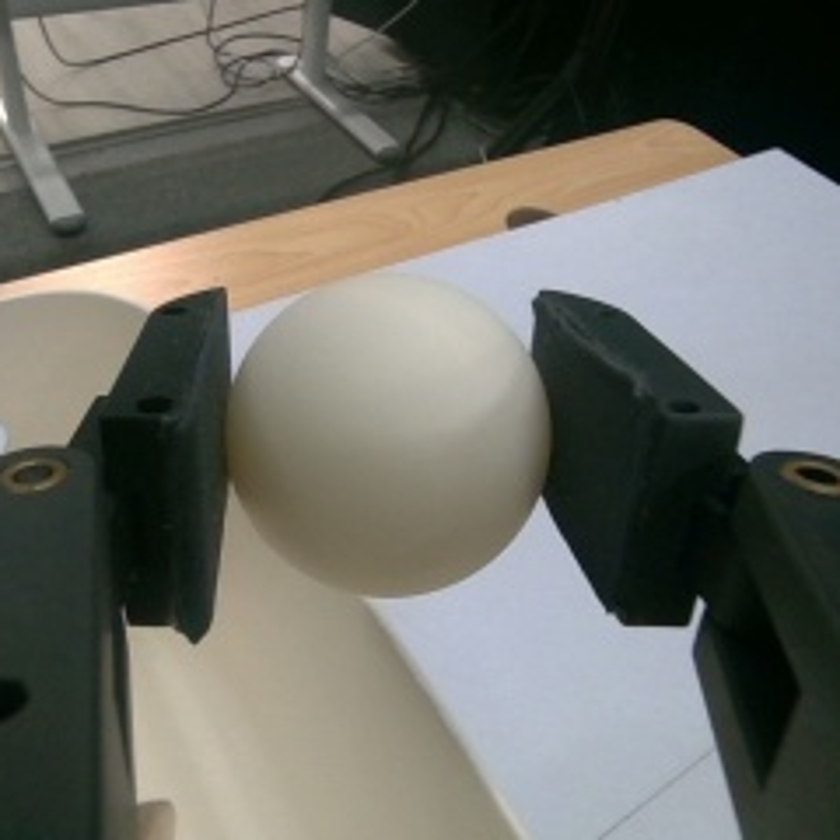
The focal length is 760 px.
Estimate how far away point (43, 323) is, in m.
0.210
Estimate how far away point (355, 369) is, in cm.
10.2
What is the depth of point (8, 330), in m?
0.208
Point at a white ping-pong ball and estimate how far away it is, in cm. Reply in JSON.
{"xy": [386, 442], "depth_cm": 9.8}
